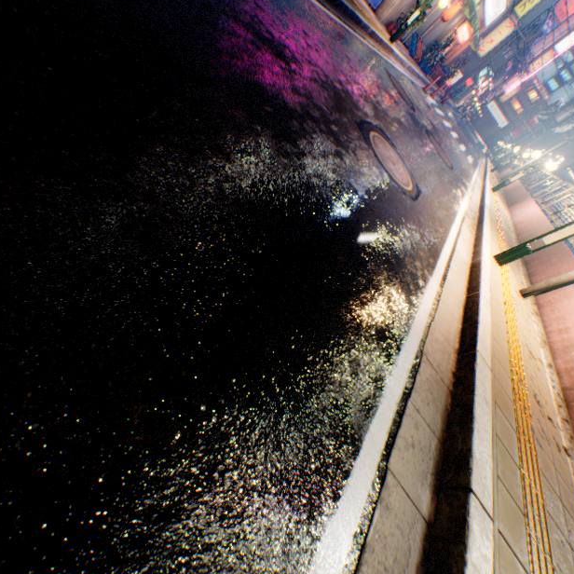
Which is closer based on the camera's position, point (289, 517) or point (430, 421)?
point (289, 517)

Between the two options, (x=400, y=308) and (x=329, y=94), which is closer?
(x=400, y=308)

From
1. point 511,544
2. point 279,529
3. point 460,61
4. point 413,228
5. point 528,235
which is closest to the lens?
point 279,529

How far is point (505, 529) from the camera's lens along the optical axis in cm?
171

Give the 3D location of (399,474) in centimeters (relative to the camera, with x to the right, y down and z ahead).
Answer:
(60, 100, 161)

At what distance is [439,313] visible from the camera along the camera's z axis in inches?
120

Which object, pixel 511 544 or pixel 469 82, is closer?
pixel 511 544

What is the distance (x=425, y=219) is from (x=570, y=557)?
11.9ft

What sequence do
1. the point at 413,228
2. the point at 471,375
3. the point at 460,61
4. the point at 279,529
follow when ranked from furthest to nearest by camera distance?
the point at 460,61, the point at 413,228, the point at 471,375, the point at 279,529

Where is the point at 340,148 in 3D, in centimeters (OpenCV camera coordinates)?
(58, -151, 322)

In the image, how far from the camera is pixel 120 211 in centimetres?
118

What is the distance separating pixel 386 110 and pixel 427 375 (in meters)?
5.69

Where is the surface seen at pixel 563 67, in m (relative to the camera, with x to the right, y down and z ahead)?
(71.83, -57.13, 77.16)

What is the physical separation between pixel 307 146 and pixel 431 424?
2413 mm

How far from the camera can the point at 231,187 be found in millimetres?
1709

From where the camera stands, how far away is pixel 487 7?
59.1ft

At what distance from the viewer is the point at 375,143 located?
4.29m

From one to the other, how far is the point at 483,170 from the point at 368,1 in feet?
44.7

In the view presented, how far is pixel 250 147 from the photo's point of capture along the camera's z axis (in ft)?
6.63

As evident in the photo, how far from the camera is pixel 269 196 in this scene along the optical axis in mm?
1932

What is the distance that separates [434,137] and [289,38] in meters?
7.78

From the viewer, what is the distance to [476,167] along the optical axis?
1719 centimetres

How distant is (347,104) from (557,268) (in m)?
6.71
